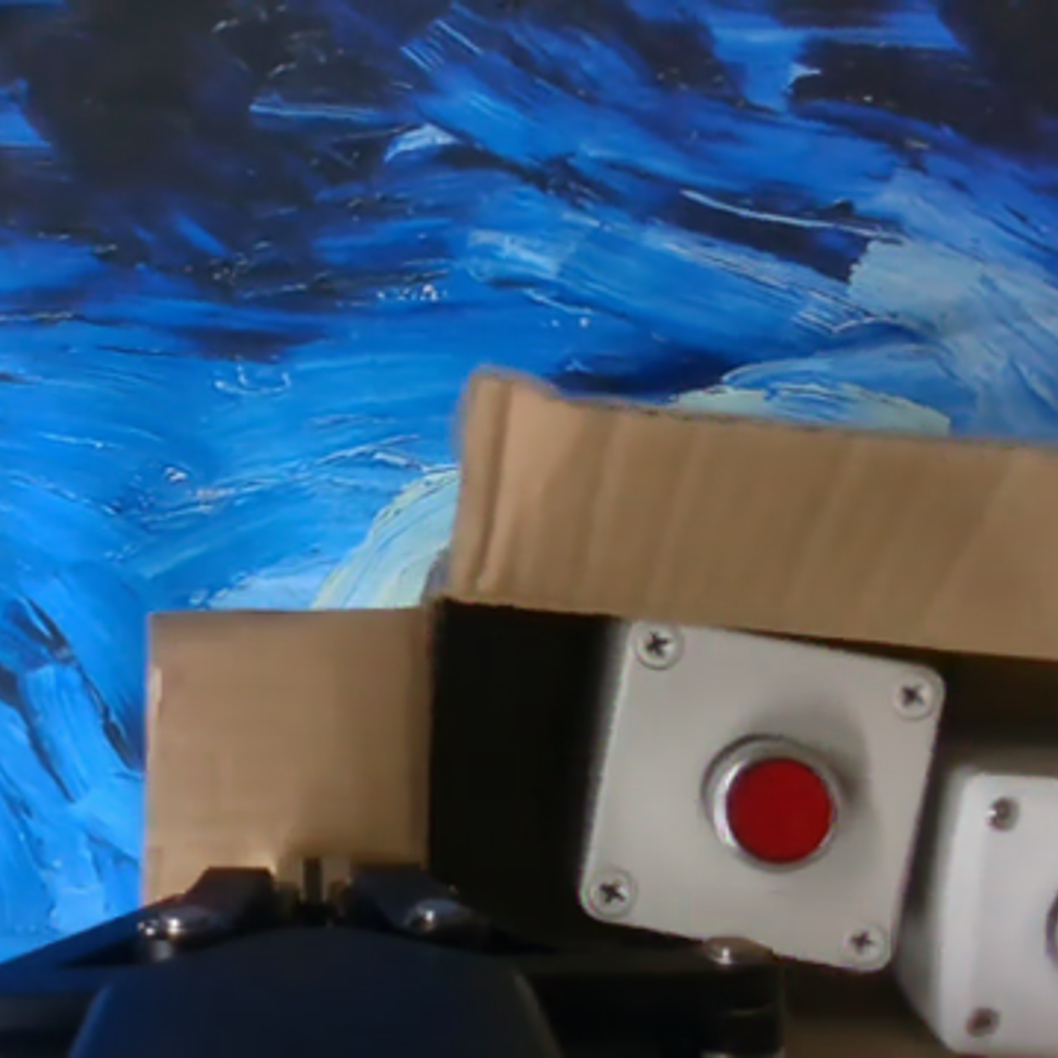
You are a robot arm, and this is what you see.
Operator: Quick check: how far is the box at (1047, 568) from the red round button at (780, 803)? Report lengths in centimetres.
Robot: 9 centimetres
Operator: Pick the farther one: the box or the red round button.
Robot: the red round button
Operator: I'm wondering whether the red round button is less wide than 4 centimetres. (Y/N)
Robot: Y
